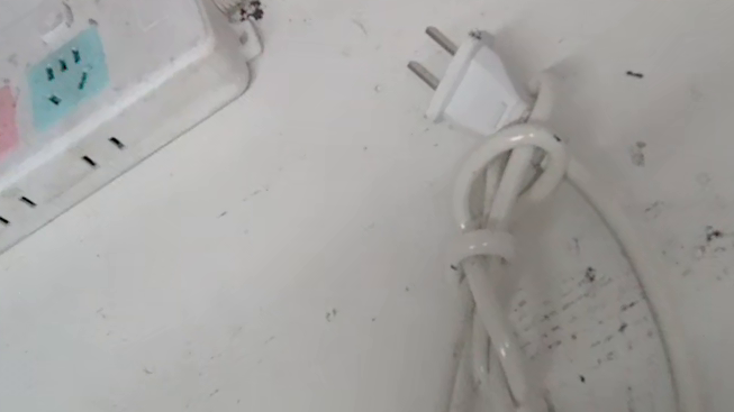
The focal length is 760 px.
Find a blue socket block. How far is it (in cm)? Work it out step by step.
Position in the image: (69, 78)
Endpoints: (30, 106), (103, 52)
Size in the image = √((103 - 30)² + (106 - 52)²) = 91 px
Real size ≈ 3.5 cm
Depth = focal length · real size / size in the image = 760 · 3.5 / 91 = 29.2 cm
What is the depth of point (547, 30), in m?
0.27
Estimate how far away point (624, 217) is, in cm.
22.8
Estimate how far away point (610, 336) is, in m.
0.22
